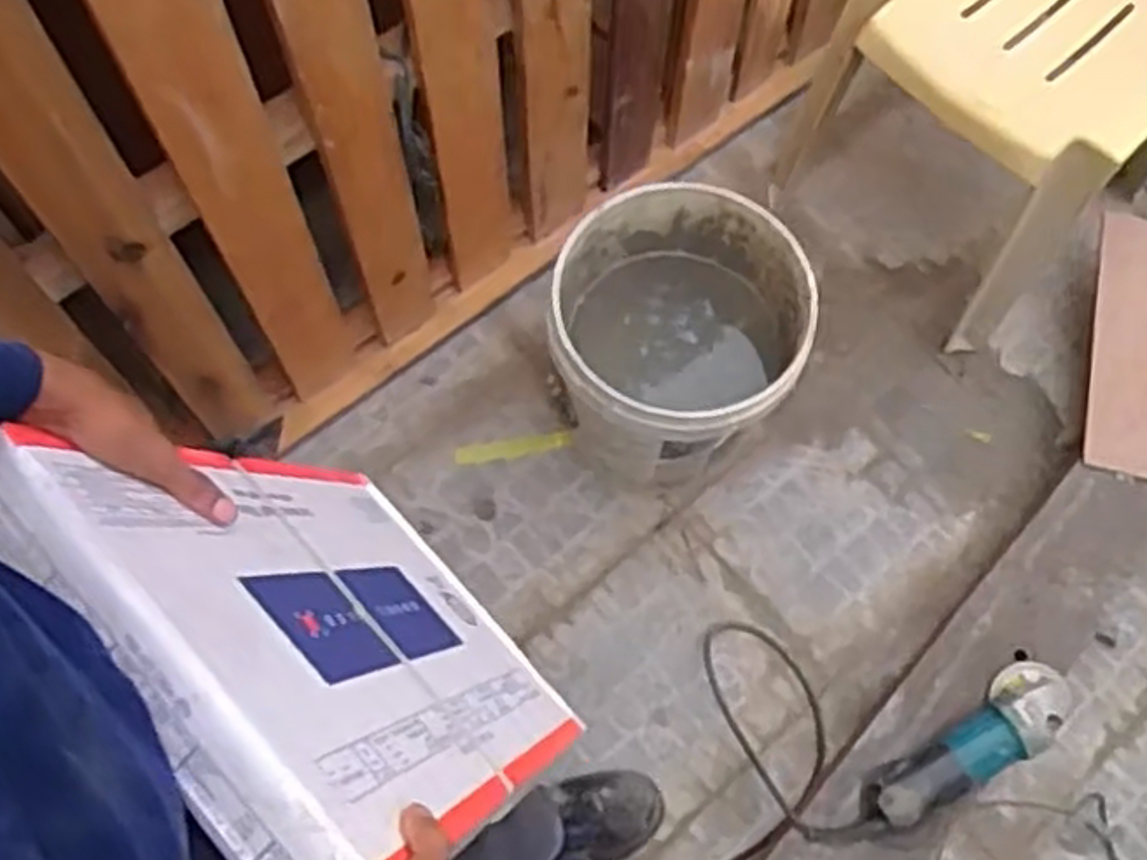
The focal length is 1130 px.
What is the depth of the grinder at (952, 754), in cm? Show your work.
Edge pixels: (880, 828), (1063, 677)
True size ≈ 27.4 cm
Apparent size = √((1063 - 880)² + (828 - 677)²) = 237 px
Distance = focal length · true size / apparent size = 1130 · 27.4 / 237 = 130.6 cm
